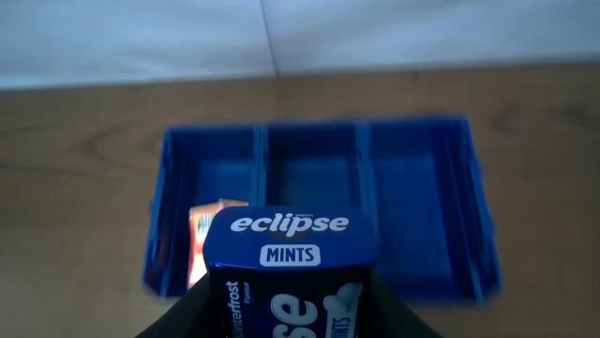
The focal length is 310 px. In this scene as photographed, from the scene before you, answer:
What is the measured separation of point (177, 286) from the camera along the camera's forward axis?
30.1 cm

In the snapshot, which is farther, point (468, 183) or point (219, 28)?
point (219, 28)

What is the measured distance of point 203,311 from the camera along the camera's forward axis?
6.3cm

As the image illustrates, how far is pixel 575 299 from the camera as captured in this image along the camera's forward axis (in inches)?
11.84

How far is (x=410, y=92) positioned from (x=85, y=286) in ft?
1.486

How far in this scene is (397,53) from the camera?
1.238ft

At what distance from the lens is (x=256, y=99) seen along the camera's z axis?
1.358 feet

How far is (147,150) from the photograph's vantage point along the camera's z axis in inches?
15.70

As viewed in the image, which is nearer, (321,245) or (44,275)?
(321,245)

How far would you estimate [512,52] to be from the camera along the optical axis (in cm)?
37.6

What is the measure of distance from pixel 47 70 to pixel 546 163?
2.117ft

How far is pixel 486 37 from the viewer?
35.1 centimetres

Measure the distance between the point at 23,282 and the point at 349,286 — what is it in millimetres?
443

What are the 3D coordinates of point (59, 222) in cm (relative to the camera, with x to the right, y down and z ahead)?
(-29.1, 6.2, 37.2)

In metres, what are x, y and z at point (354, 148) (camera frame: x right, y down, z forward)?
(0.055, -0.023, 0.300)

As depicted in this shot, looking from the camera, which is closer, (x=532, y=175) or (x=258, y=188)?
(x=258, y=188)

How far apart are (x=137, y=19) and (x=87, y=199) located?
0.735 feet
